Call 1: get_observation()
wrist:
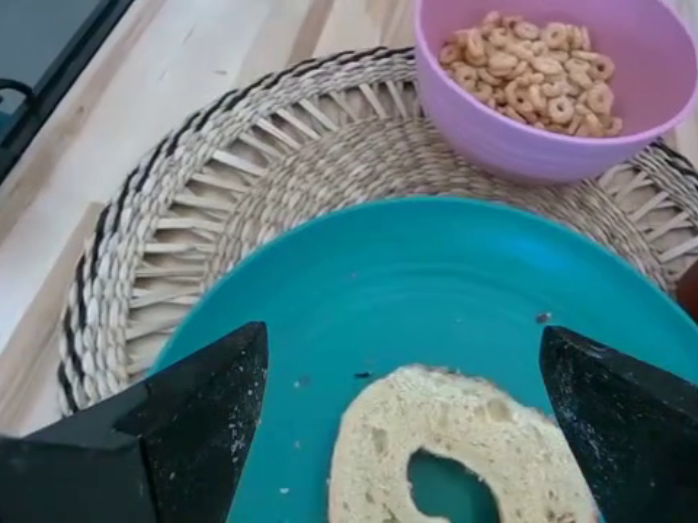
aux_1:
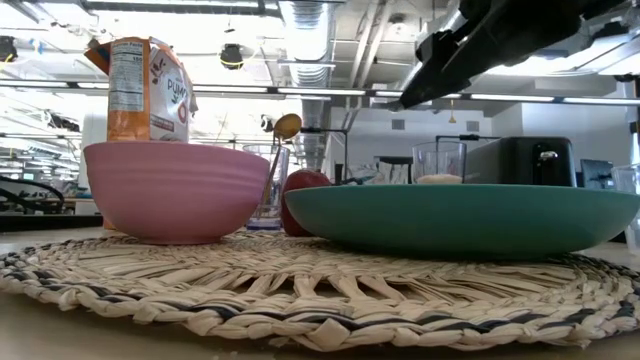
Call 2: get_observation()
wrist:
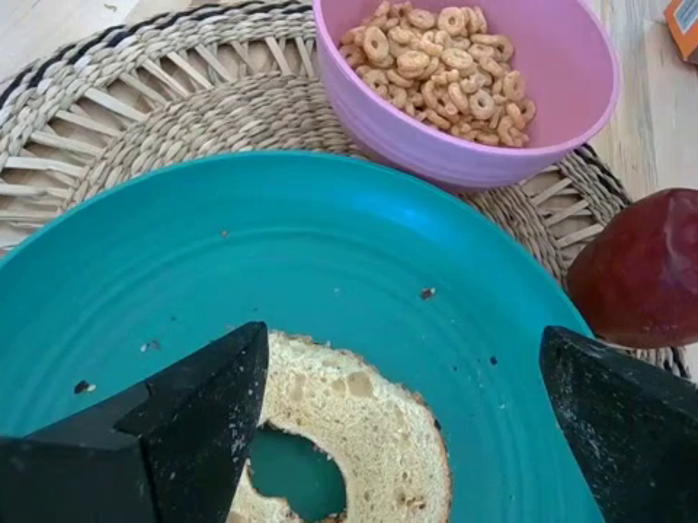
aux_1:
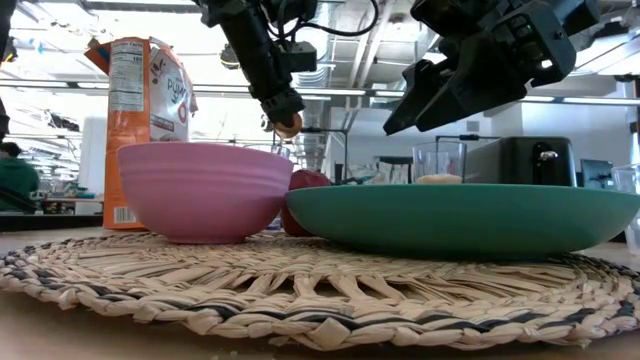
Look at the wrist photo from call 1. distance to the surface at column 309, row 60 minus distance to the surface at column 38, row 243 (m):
0.07
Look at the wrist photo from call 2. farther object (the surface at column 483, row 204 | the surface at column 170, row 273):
surface at column 483, row 204
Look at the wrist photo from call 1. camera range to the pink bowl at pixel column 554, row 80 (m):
0.27
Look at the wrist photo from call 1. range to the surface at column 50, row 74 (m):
0.31
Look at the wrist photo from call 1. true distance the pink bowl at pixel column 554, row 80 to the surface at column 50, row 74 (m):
0.32
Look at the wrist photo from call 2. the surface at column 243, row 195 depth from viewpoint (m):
0.21
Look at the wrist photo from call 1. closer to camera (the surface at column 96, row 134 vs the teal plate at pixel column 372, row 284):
teal plate at pixel column 372, row 284
